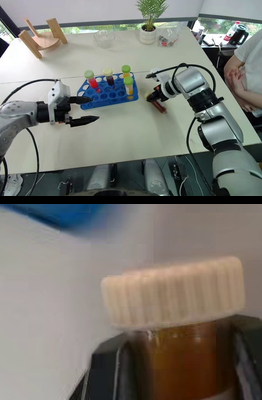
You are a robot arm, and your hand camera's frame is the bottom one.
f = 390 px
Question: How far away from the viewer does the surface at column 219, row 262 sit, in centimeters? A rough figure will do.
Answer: ~8 cm

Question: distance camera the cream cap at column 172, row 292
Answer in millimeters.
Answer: ~83 mm

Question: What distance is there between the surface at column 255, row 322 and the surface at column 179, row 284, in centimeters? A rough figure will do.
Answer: ~2 cm

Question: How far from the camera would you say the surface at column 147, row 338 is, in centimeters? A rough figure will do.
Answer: ~9 cm

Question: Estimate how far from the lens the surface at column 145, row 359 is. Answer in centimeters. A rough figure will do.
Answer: ~9 cm

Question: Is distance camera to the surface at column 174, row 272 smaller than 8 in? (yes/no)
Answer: yes

